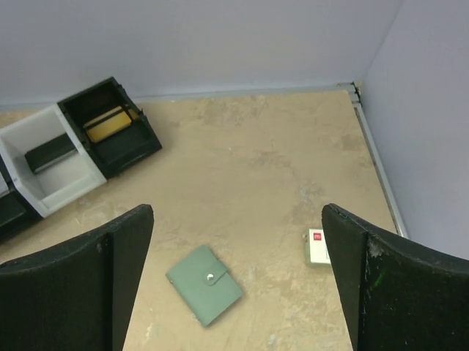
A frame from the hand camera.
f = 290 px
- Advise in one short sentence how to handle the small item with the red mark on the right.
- Grip it gently by its sides so it doesn't get crushed.
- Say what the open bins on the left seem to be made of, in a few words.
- Probably plastic
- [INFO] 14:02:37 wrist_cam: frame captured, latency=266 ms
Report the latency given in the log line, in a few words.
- 266 ms
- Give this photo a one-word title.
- Sorting
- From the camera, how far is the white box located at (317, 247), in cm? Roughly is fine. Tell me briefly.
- It's 46 centimeters away.
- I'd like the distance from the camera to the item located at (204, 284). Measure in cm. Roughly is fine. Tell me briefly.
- Roughly 45 centimeters.
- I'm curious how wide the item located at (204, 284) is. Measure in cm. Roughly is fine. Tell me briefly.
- roughly 8 centimeters
